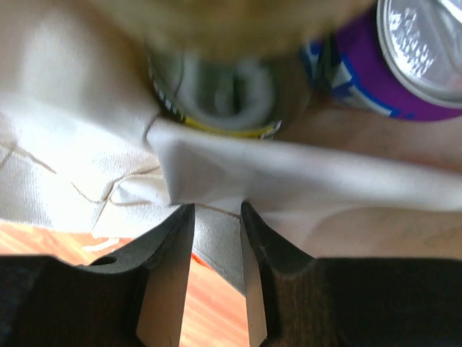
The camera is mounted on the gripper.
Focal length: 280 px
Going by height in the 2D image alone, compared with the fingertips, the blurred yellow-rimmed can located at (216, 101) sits higher.
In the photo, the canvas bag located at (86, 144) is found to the left of the gripper.
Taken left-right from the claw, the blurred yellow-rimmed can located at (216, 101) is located 0.2 cm right.
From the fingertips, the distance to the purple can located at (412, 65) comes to 10.4 cm.
